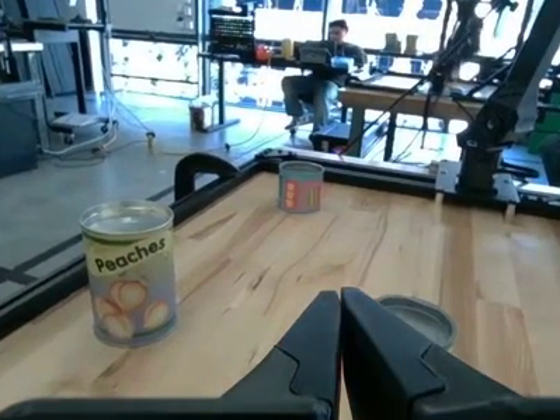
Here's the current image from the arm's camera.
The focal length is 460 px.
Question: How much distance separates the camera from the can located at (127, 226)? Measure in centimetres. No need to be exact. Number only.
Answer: 34

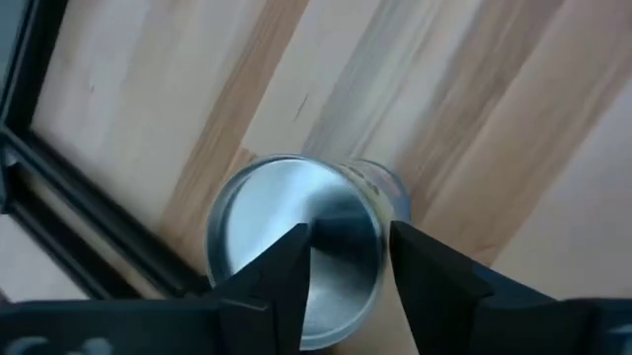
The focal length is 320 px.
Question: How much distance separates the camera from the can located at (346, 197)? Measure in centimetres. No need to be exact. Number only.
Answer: 11

